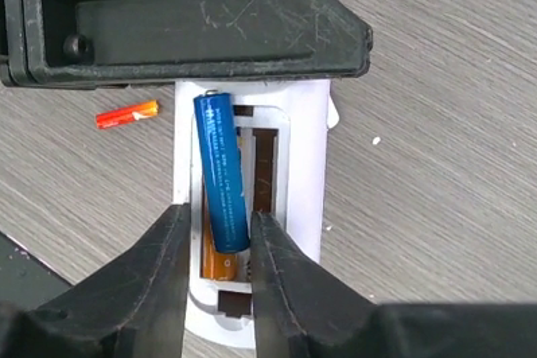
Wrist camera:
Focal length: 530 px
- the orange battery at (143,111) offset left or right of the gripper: 5.3 cm left
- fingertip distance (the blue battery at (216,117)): 3.0 cm
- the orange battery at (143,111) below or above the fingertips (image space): above
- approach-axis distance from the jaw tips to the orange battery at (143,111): 16.0 cm
